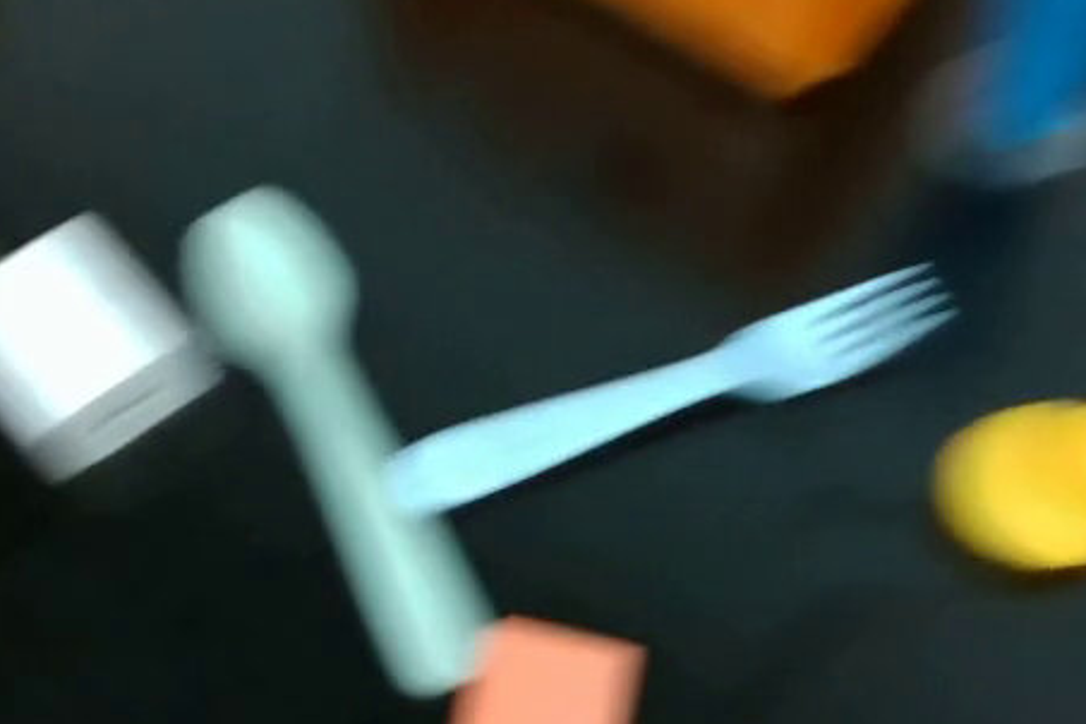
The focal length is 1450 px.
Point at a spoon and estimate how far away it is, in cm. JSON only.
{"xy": [332, 432], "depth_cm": 42.2}
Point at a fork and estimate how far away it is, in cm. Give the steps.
Pixel: (672, 396)
Edges: (394, 494), (950, 297)
Size in the image = √((950 − 394)² + (494 − 297)²) = 590 px
True size ≈ 18.1 cm
Distance = focal length × true size ÷ size in the image = 1450 × 18.1 ÷ 590 = 44.5 cm
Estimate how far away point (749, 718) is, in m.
0.400
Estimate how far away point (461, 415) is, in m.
0.427
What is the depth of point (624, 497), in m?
0.420
